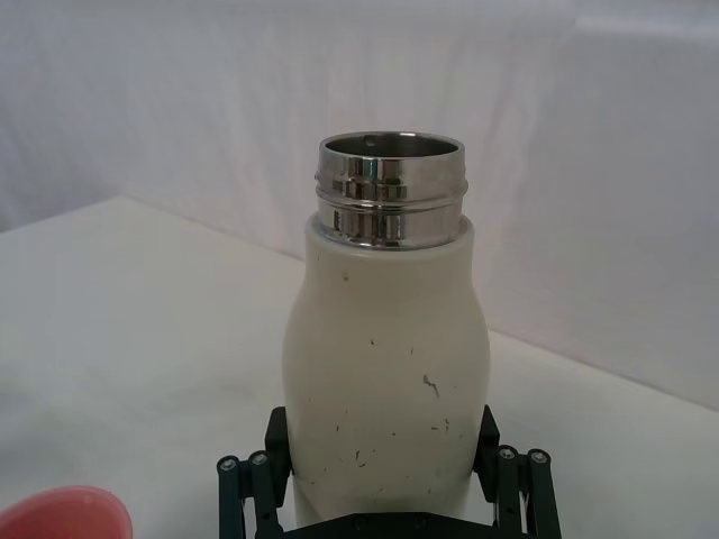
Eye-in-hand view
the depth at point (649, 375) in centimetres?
39.3 cm

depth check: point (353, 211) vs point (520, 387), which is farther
point (520, 387)

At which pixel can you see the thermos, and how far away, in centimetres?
(389, 381), 12.1 cm

